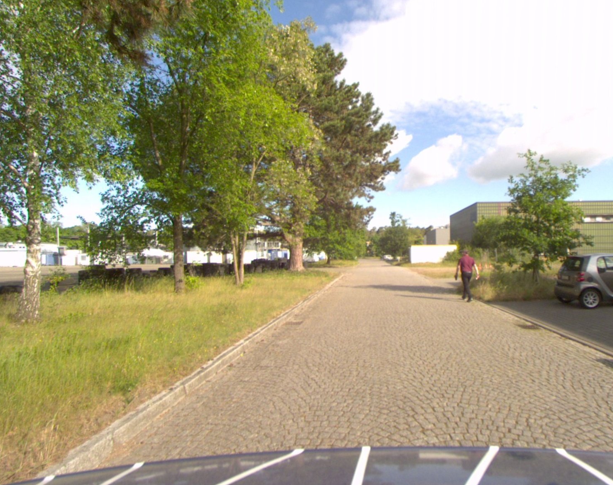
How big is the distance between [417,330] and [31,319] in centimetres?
770

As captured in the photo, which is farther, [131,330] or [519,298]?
[519,298]

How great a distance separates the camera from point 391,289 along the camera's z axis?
17.5 metres

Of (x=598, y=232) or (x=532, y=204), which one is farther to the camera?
(x=598, y=232)

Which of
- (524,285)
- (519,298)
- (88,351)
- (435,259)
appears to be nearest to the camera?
(88,351)

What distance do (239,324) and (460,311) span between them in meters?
6.42

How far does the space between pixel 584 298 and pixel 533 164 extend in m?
5.95

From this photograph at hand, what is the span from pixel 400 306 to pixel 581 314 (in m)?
5.11

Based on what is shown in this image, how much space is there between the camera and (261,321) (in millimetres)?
9171

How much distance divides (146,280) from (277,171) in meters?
7.37

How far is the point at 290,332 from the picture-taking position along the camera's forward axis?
29.2ft

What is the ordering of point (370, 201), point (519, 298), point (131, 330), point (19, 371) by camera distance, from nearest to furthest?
point (19, 371) < point (131, 330) < point (519, 298) < point (370, 201)

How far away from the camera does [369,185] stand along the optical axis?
28.7 metres

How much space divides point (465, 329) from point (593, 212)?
68.1 m

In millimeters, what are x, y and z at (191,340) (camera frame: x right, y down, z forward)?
(-1941, 1733, 7020)

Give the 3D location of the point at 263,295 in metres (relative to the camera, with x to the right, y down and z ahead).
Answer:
(-1.30, 1.79, 12.99)

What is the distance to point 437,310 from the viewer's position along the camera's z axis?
1072 centimetres

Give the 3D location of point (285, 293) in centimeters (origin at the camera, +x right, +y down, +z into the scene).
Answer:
(-65, 190, 1439)

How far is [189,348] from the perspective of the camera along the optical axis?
635 centimetres

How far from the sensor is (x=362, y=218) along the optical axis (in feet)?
106

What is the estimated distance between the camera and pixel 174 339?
6959 mm

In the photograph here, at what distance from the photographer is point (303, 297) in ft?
45.8

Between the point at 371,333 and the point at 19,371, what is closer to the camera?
the point at 19,371
